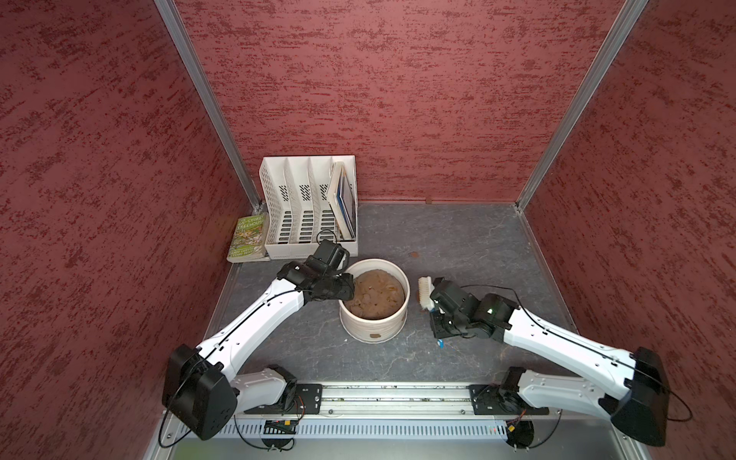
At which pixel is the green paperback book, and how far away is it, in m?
(248, 243), 1.037 m
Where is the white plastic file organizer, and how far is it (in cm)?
(298, 216), 117.6 cm
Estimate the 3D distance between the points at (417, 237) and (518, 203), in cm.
52.2
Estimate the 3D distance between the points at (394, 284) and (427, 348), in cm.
21.9
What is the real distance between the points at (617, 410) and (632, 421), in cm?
2.1
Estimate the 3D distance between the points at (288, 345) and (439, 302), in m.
0.512
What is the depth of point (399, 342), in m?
0.856
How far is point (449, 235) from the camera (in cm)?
113.0
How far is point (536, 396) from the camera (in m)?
0.621
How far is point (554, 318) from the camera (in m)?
0.912
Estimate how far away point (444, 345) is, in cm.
85.2
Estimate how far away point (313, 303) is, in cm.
93.8
